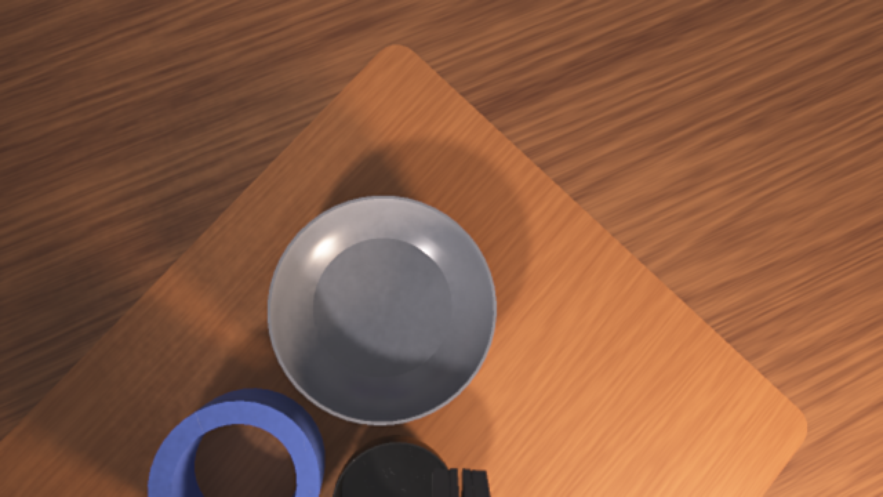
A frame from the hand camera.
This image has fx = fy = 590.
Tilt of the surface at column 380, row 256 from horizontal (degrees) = 0
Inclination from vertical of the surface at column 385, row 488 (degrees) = 90
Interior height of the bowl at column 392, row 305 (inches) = 1.4
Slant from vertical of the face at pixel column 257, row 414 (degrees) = 90
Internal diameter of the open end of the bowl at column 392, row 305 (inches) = 5.8
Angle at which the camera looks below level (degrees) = 82
